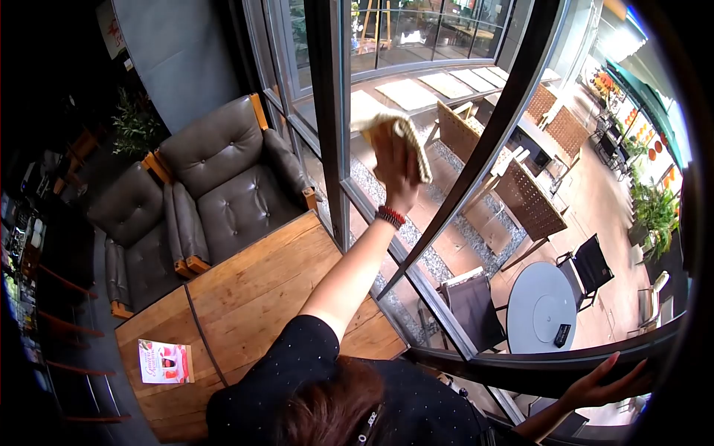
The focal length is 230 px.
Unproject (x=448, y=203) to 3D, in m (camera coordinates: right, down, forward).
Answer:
(0.147, -0.024, 0.312)

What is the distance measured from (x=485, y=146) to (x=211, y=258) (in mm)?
1122

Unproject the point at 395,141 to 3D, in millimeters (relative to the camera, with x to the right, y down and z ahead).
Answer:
(80, -132, 364)

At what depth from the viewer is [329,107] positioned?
502 millimetres

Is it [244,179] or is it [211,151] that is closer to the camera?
[211,151]

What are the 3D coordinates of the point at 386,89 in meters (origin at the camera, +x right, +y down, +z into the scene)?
(0.334, -1.133, 1.746)

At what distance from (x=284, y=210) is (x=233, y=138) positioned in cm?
48.1

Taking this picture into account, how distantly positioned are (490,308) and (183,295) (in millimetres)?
1630

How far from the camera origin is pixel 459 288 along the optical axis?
124.0 centimetres

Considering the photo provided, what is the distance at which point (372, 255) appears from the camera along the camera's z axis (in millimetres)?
363

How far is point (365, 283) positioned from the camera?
1.182 ft

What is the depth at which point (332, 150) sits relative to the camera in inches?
25.22

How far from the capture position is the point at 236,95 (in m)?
1.03

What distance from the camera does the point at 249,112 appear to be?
3.319ft

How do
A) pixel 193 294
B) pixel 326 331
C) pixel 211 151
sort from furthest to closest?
pixel 211 151
pixel 193 294
pixel 326 331

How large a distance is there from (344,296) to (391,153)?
0.812 ft

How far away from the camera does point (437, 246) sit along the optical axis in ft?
5.59

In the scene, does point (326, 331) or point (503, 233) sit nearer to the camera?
point (326, 331)

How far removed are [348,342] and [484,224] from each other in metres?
1.70

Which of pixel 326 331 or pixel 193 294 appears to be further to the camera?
pixel 193 294

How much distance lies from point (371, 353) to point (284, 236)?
20.26 inches

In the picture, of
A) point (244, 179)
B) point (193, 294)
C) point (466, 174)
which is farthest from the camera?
point (244, 179)

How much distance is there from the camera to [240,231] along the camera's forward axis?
1063 mm
